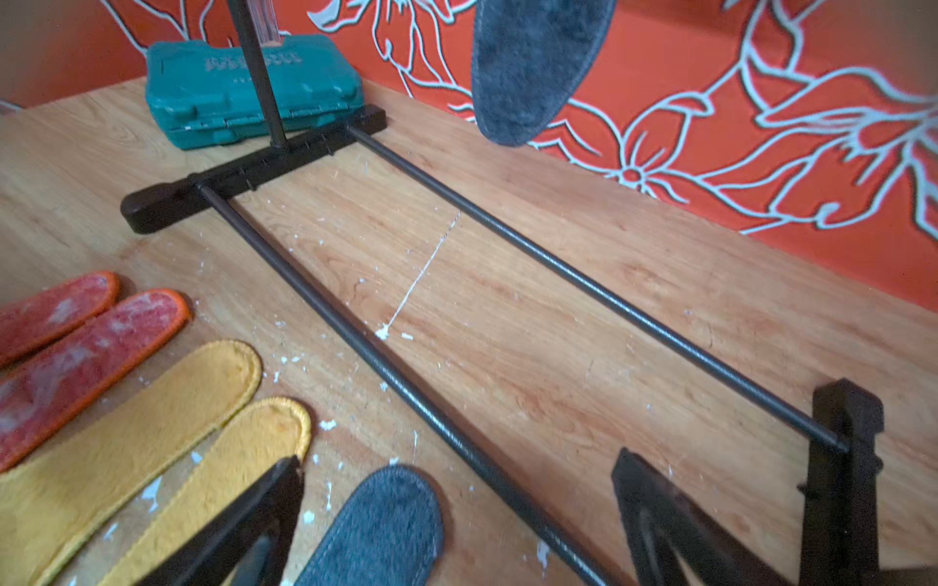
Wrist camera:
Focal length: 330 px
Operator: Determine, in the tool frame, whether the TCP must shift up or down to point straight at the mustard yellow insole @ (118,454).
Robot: down
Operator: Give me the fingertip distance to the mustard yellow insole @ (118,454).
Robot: approximately 239 millimetres
